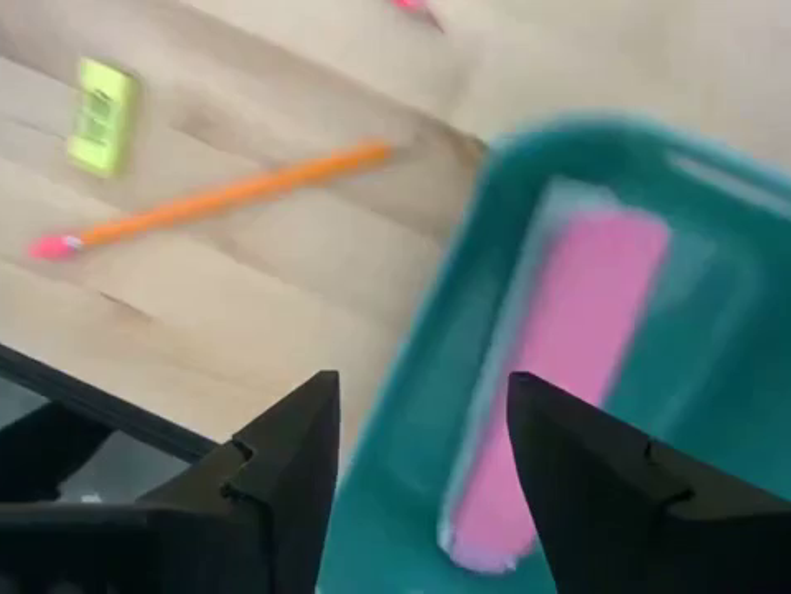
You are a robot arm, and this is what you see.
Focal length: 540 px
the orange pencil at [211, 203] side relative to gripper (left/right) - left
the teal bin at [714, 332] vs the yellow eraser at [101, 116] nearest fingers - the teal bin
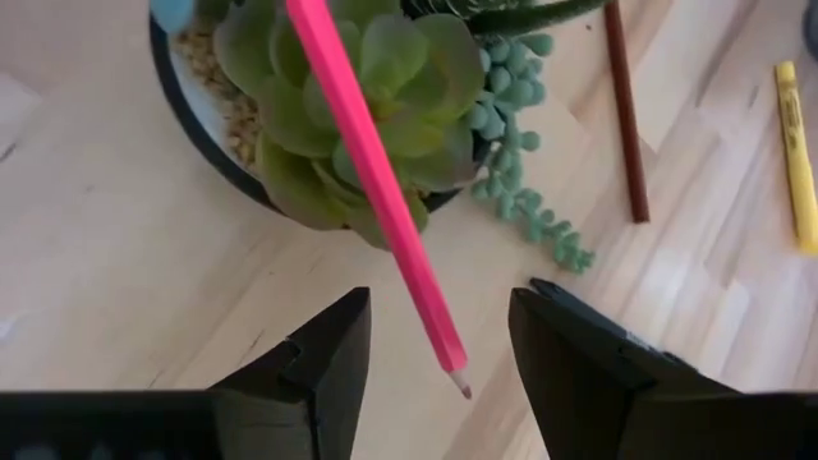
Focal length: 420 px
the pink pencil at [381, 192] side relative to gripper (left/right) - left
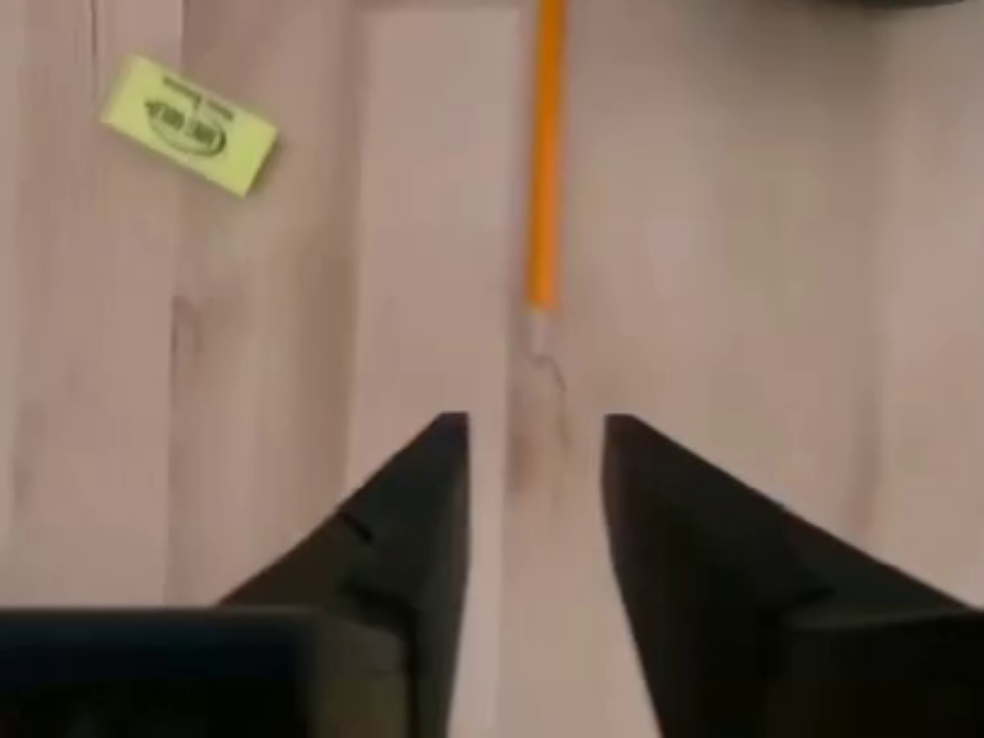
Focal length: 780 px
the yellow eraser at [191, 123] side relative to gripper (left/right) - left
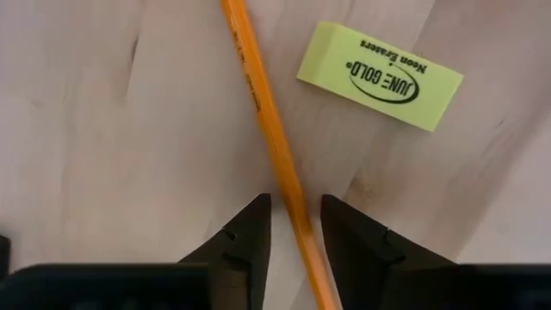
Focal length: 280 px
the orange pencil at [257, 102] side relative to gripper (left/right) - left
